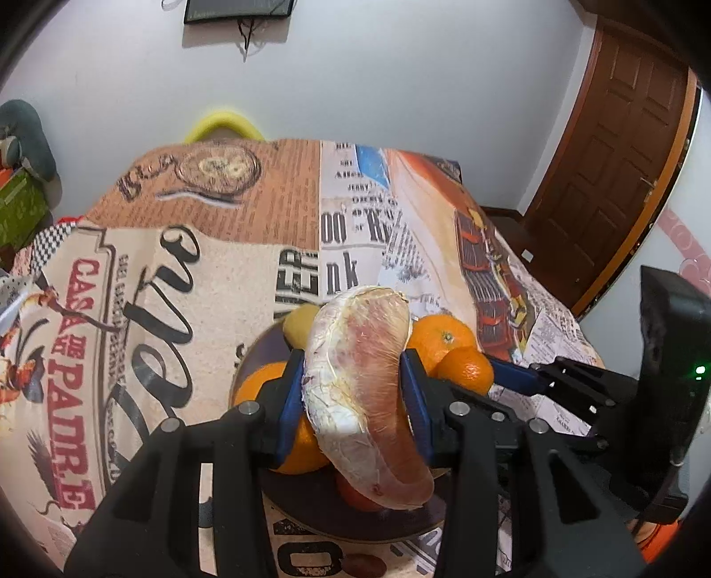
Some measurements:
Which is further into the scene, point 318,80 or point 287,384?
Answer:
point 318,80
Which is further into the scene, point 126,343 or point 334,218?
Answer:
point 334,218
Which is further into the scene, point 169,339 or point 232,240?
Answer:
point 232,240
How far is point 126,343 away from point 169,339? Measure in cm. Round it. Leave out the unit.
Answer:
4
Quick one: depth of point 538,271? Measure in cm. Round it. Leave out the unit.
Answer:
150
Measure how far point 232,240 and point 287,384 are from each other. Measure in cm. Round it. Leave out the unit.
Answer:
23
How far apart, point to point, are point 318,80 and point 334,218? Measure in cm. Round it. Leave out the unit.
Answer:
93
